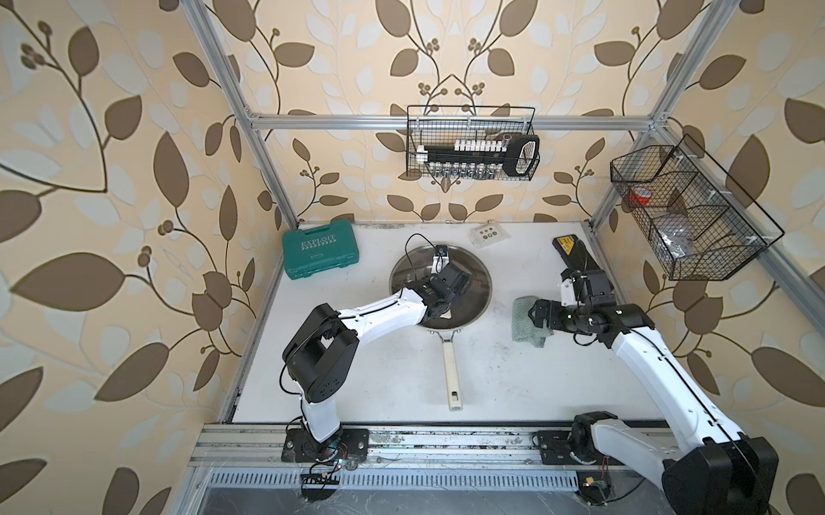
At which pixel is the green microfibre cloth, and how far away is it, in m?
(524, 328), 0.928 m
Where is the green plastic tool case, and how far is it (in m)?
(311, 249), 1.085 m
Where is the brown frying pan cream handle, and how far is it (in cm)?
(456, 404), 70.2 cm
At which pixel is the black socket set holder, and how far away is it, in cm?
(517, 155), 85.0 cm
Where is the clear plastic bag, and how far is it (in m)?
(678, 240), 0.739 m
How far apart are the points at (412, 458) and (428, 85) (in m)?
0.953
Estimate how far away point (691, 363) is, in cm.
82.9
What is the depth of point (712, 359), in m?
0.769
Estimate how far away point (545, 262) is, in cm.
111.2
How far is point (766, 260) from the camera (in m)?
0.610
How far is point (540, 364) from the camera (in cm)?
90.0
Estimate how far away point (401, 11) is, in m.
0.745
